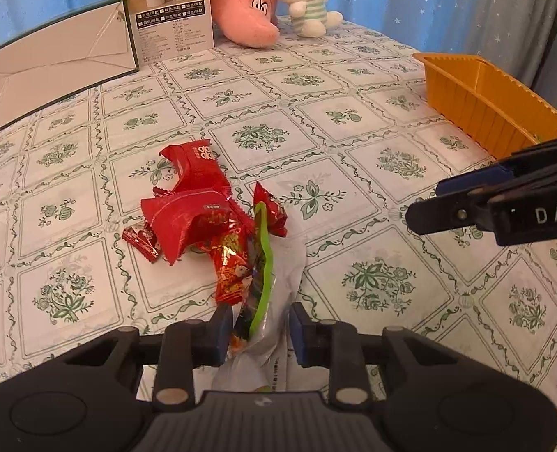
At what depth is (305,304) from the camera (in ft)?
0.600

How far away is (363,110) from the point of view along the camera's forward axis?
328 millimetres

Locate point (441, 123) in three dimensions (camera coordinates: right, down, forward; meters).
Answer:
(0.206, -0.129, 0.332)

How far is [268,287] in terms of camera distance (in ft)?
0.482

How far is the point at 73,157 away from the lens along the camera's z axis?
25.8 cm

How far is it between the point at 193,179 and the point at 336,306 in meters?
0.136

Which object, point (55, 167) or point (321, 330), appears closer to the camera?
point (321, 330)

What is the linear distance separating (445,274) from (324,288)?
9.4 centimetres

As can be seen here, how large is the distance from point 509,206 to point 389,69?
40.4 cm

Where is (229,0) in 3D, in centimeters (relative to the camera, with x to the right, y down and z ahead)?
(-7.6, -38.1, 40.9)

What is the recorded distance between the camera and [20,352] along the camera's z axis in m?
0.139

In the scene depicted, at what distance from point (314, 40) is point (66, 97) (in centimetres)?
43.1

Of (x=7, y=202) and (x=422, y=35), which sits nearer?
(x=7, y=202)

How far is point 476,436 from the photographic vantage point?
40 mm

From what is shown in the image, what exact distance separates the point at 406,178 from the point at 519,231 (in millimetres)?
166

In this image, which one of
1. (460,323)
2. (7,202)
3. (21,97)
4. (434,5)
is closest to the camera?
(460,323)

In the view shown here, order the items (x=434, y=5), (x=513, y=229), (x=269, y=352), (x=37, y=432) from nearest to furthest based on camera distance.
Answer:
(x=37, y=432) < (x=513, y=229) < (x=269, y=352) < (x=434, y=5)

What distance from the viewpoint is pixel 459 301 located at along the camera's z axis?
0.186m

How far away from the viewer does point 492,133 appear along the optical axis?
0.914 ft

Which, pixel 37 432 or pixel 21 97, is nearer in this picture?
pixel 37 432

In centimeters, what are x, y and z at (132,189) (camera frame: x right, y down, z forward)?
(-12.1, -3.1, 23.6)

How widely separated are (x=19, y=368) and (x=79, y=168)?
0.632 feet

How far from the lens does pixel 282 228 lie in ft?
0.659
